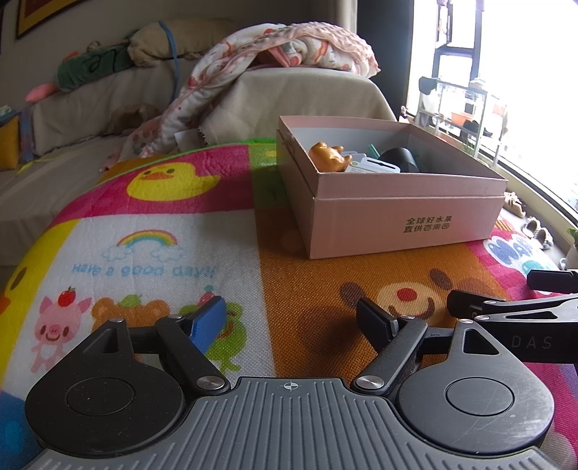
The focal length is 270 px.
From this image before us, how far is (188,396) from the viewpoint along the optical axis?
0.199 ft

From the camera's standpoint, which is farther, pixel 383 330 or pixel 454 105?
pixel 454 105

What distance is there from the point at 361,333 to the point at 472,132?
7.139 feet

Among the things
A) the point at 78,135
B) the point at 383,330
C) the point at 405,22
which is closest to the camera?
the point at 383,330

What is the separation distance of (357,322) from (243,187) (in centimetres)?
20.0

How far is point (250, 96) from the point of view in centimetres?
40.1

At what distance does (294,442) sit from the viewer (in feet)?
0.139

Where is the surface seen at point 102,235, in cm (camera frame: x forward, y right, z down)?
(20.6, -17.3, -0.2)

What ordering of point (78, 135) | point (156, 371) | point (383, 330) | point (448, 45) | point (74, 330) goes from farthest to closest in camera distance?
point (448, 45) > point (78, 135) > point (74, 330) > point (383, 330) > point (156, 371)

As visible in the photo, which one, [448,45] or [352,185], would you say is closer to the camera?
[352,185]

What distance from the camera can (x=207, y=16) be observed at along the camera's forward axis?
812 millimetres

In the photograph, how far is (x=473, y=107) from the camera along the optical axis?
188.4cm

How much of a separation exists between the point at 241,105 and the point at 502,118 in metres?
2.151

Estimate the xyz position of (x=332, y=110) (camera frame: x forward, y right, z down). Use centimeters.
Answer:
(43.2, 7.5, -22.3)

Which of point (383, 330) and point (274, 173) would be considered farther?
point (274, 173)

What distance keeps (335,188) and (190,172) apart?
22.9cm

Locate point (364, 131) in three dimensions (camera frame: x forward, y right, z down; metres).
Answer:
(0.337, 0.101, -0.144)

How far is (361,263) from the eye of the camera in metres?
0.196

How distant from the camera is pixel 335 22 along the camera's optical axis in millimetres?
590

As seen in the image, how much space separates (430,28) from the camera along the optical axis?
2.116 meters

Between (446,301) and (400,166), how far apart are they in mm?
154

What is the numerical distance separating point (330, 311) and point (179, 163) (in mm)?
303

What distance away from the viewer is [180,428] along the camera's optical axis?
0.142 ft
